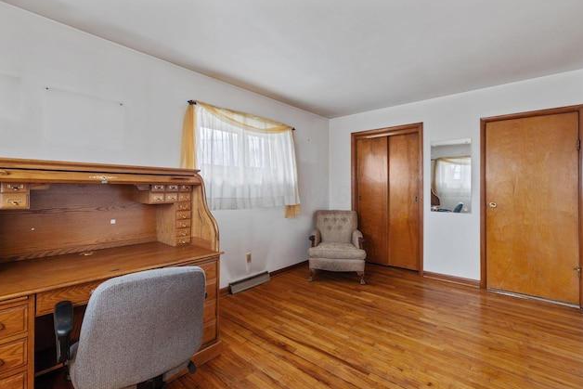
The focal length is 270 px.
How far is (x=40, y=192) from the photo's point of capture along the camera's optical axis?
180cm

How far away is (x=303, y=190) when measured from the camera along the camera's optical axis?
4177 mm

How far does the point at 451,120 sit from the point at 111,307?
3945mm

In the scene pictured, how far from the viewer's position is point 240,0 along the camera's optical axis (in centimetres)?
169

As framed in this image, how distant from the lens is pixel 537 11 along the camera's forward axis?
6.01 feet

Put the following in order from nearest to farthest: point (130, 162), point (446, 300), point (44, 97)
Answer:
1. point (44, 97)
2. point (130, 162)
3. point (446, 300)

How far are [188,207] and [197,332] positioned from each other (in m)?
1.13

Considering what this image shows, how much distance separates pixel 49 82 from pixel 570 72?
15.5 feet

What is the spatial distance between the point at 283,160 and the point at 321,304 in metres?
1.88

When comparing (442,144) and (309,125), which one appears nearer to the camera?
(442,144)

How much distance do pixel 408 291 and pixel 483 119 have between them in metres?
2.26

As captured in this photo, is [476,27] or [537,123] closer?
[476,27]

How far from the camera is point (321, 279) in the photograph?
3.60 metres

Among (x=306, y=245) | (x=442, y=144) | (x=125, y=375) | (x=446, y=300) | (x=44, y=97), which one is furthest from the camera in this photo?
(x=306, y=245)

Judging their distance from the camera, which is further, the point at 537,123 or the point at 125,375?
the point at 537,123

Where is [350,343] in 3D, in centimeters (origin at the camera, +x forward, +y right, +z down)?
(213, 46, 118)

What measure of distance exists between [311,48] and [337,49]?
0.74 feet

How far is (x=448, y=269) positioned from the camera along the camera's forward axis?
11.6ft

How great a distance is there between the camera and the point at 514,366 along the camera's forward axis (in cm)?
187

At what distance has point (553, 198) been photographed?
2919mm

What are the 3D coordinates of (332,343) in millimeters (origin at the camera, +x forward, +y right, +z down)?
(2146, 327, 1176)

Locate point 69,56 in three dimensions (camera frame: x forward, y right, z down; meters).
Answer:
(2.00, -1.66, -1.03)

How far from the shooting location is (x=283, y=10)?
1797 mm
